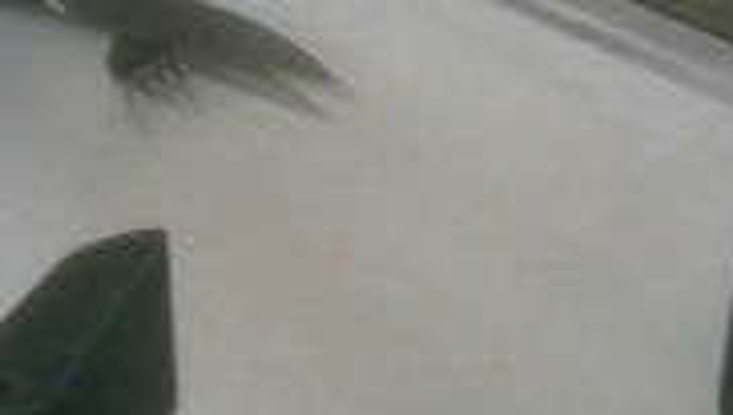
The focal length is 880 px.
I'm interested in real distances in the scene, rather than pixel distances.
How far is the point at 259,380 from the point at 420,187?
72 mm

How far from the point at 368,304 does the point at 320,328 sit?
14mm

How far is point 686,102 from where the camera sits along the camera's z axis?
253 millimetres

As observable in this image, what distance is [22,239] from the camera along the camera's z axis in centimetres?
25.1

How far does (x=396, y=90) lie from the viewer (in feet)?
0.899

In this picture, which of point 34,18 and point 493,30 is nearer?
point 493,30

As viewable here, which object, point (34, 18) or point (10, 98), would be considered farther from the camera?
point (34, 18)

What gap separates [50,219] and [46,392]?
199 mm

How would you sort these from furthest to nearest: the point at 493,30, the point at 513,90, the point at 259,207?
the point at 493,30 → the point at 513,90 → the point at 259,207

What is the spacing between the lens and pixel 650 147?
243 millimetres

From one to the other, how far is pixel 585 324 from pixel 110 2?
0.702 ft

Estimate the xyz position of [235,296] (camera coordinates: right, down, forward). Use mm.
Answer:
(-34, 23, 227)

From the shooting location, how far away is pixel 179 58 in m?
0.298

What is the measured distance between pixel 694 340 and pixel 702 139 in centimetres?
6.8

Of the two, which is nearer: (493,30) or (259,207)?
(259,207)

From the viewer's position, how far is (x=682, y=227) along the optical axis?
0.730 feet

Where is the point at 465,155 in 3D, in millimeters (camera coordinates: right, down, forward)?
(28, -15, 251)

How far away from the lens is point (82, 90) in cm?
29.5

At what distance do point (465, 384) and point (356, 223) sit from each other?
2.29 inches

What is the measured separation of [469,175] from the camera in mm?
245

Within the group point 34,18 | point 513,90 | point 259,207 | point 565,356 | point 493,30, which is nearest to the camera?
point 565,356

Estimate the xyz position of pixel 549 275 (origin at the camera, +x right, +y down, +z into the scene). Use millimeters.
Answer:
(46, 17, 218)

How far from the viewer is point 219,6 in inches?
12.66
